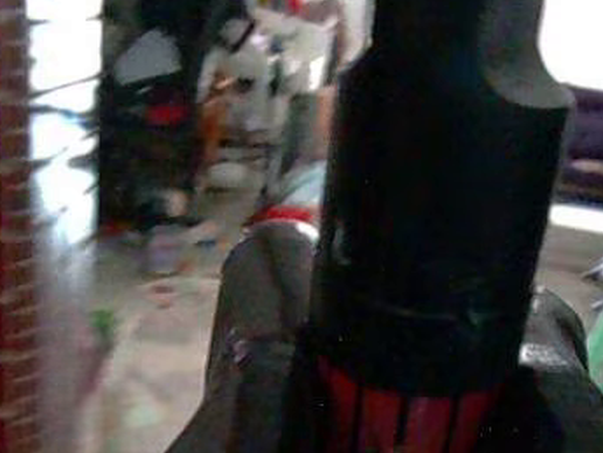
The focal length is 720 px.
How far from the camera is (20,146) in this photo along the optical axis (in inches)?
19.15

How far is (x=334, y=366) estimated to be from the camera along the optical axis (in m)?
0.071

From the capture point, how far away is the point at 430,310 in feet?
0.212

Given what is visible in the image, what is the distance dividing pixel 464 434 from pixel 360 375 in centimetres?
1.3

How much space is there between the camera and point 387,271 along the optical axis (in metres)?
0.065

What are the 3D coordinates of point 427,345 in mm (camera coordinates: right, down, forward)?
(12, 11, 66)

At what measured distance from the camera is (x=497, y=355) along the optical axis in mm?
69

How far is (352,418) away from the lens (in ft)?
0.235

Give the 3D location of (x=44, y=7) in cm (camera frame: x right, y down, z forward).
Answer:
(-17.0, -14.4, 50.0)

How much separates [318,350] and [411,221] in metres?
0.019

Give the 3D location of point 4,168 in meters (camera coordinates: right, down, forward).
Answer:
(-0.196, -0.037, 0.490)

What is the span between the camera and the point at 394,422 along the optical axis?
70 millimetres

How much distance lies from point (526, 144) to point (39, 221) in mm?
516

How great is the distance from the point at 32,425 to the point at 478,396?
57.9cm

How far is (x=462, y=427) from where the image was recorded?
0.233 feet

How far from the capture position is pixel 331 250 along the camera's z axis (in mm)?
69
